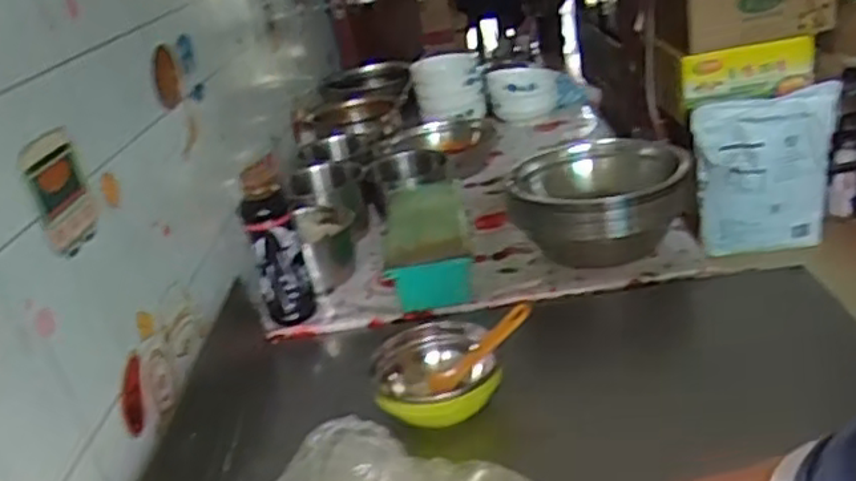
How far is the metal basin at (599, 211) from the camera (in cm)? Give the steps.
Edges: (506, 198), (692, 198)
Real span ≈ 26.0 cm
Apparent span = 692 - 506 = 186 px
Focal length ≈ 780 px
Depth = focal length * real span / apparent span = 780 * 26.0 / 186 = 109.0 cm
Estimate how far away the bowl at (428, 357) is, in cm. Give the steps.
Edges: (371, 373), (501, 373)
Real span ≈ 13.9 cm
Apparent span = 501 - 371 = 130 px
Depth = focal length * real span / apparent span = 780 * 13.9 / 130 = 83.4 cm
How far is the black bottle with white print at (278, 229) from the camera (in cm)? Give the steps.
Edges: (252, 163), (297, 325)
Real span ≈ 22.8 cm
Apparent span = sqrt((297 - 252)^2 + (325 - 163)^2) = 168 px
Depth = focal length * real span / apparent span = 780 * 22.8 / 168 = 105.9 cm
